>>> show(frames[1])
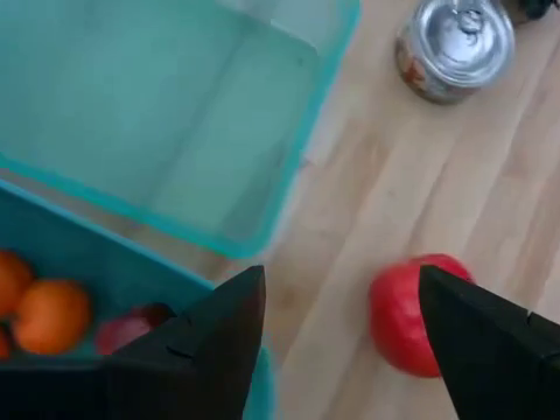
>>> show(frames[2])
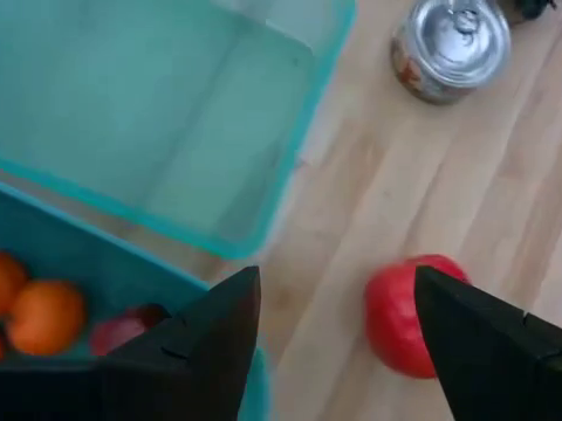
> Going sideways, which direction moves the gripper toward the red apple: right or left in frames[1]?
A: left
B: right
A: left
